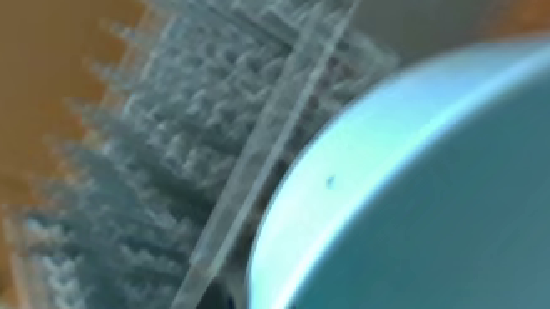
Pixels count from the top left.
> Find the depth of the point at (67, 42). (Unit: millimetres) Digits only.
796
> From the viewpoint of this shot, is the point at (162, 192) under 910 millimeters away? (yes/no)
Yes
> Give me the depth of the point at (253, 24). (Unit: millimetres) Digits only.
551
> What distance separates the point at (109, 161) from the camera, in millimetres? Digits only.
684
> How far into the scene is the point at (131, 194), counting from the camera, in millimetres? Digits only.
625
